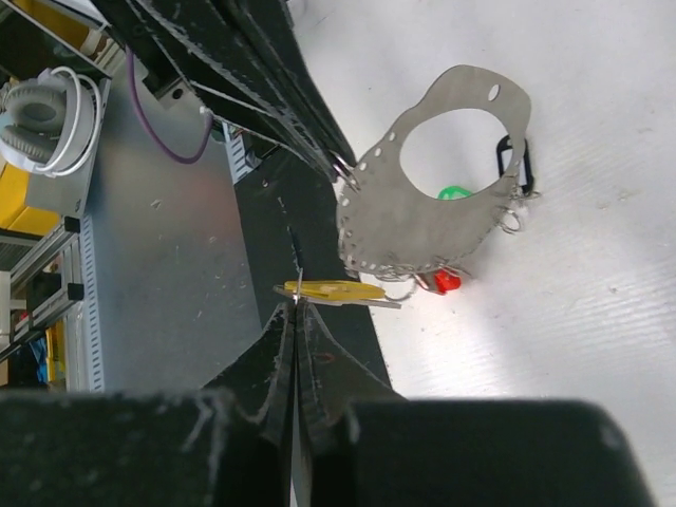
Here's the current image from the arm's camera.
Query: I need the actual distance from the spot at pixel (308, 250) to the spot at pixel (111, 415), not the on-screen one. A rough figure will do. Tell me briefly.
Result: 16 in
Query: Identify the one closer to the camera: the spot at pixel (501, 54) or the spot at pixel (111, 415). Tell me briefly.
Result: The spot at pixel (111, 415), by the look of it.
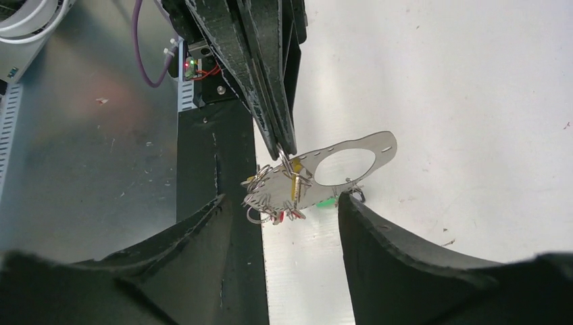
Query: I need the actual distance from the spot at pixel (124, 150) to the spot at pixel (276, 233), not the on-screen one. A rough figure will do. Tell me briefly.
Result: 12 in
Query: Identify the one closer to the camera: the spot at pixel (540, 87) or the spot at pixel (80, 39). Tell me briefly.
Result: The spot at pixel (540, 87), by the look of it.
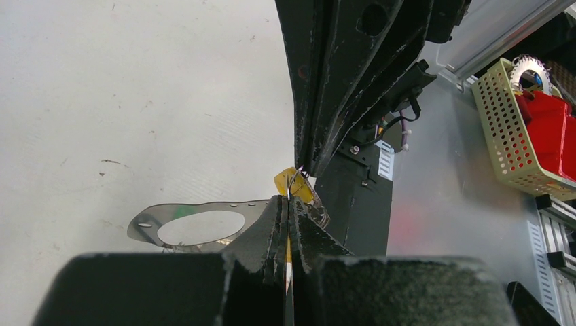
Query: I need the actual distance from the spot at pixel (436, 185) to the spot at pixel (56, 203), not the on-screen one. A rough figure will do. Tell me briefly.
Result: 21 in
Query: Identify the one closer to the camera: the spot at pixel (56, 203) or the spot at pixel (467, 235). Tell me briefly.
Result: The spot at pixel (56, 203), by the look of it.
